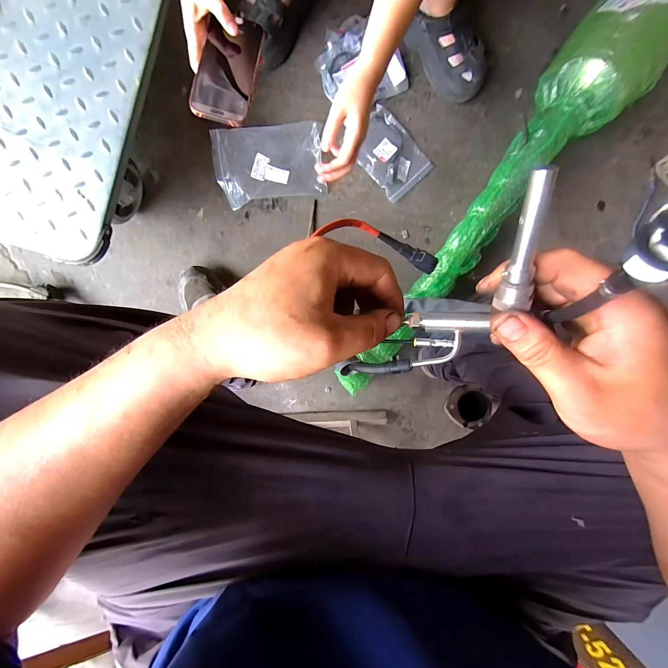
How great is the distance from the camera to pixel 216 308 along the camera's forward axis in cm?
17.4

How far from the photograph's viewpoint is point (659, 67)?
648 mm

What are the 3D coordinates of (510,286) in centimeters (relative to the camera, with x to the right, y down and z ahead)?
(10.8, -2.9, 18.9)

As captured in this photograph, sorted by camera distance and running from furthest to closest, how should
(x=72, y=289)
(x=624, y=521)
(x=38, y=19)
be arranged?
1. (x=72, y=289)
2. (x=38, y=19)
3. (x=624, y=521)

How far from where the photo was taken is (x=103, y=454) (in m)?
0.166

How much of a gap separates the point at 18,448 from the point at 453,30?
3.009 feet

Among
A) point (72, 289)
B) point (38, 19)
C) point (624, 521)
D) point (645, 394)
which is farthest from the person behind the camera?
point (72, 289)

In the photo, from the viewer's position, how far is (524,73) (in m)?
0.754

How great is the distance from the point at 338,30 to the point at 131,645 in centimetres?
105.3

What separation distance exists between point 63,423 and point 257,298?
0.380 feet

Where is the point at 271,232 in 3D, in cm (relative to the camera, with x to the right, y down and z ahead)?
(-14.4, -23.4, 70.9)

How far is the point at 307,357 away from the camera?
175 millimetres

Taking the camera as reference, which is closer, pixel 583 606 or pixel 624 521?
pixel 624 521

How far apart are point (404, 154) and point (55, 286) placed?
811 millimetres

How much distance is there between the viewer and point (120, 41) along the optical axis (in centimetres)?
48.1

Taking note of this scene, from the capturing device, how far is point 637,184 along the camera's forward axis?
2.591 ft

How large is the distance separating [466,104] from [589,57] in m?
0.226

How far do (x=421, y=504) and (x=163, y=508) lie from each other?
0.699ft

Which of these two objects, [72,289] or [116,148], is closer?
[116,148]

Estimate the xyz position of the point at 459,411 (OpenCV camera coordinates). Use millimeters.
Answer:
(285, 177, 704)

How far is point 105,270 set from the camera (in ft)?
2.186

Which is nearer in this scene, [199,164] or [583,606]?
[583,606]

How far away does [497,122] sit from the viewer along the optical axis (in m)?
0.752
